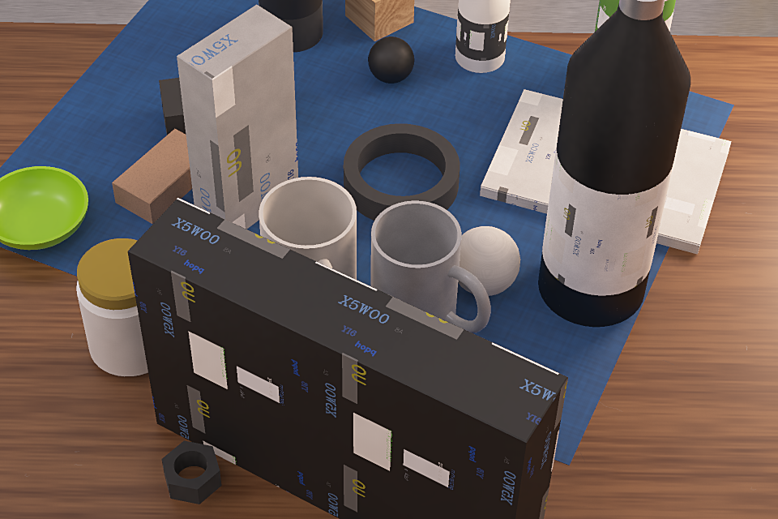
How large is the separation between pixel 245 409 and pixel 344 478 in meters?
0.085

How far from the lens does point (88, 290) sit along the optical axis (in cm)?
113.0

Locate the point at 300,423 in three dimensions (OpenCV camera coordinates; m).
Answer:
(-0.061, 0.113, 1.053)

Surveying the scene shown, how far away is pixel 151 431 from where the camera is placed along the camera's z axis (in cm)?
116.5

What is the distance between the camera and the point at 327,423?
3.391ft

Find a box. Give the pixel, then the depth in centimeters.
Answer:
[336, 381], 99.1 centimeters

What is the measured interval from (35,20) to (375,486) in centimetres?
163.3

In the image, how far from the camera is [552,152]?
1.352 metres

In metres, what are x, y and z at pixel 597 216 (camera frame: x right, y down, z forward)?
(0.155, -0.032, 1.142)

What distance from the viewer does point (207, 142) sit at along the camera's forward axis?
1.214 m

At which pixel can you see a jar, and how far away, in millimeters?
(111,308), 1133 millimeters

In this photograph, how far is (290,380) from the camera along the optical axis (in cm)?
102.1

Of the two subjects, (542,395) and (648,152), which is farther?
(648,152)

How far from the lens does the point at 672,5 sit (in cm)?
134.0

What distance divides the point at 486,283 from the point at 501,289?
16 millimetres

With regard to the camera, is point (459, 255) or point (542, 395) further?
point (459, 255)

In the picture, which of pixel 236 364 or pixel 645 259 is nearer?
pixel 236 364

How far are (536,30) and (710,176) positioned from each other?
3.923 ft

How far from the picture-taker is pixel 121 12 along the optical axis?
8.221 ft
